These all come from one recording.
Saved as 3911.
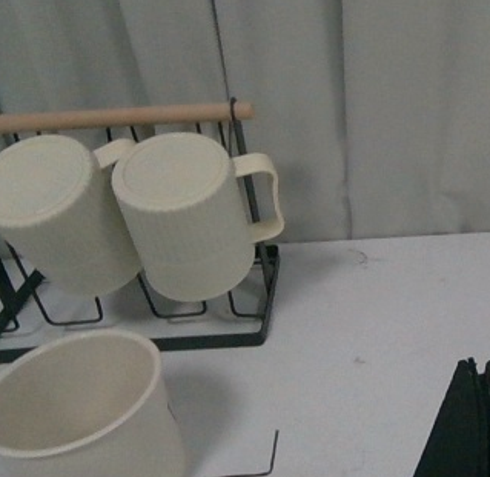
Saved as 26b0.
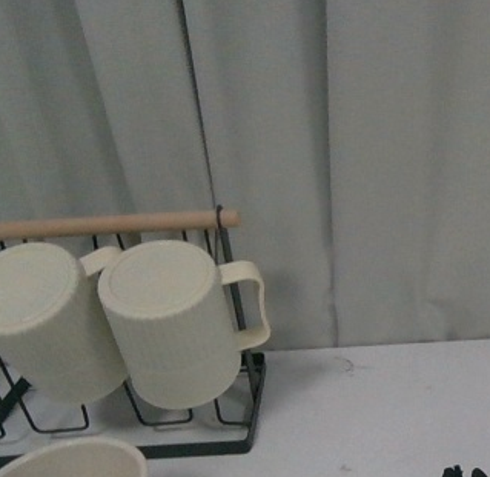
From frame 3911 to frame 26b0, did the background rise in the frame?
No
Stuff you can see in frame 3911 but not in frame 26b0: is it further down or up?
Down
